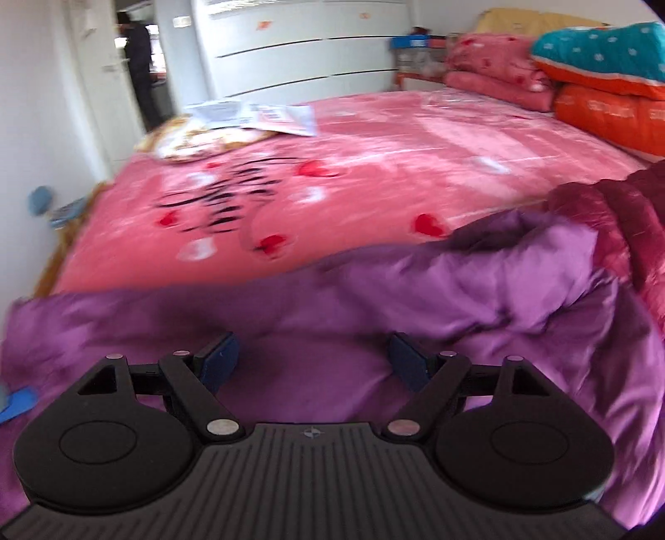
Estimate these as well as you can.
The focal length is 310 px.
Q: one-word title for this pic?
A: Bedroom
Q: How far into the scene is the white wardrobe at pixel 291,42, counting from the camera? Round it. Don't use digits.
A: One hundred sixty-eight centimetres
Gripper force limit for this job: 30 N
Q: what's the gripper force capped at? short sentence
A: The gripper force is capped at 30 N.
Q: How far from the white wardrobe at pixel 291,42 is the patterned pillow at pixel 187,141? Round it. Don't use digits.
A: One hundred sixty-three centimetres
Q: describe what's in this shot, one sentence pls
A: A black two-fingered gripper is in front of a shiny purple padded garment on a pink bed, with stacked bedding, a white cabinet and a person in a doorway behind.
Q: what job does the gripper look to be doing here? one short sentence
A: It seems to be handling or folding a purple puffy garment on a bed.
Q: Which of these two is further from the camera: the patterned pillow at pixel 187,141, the person at pixel 141,62?
A: The person
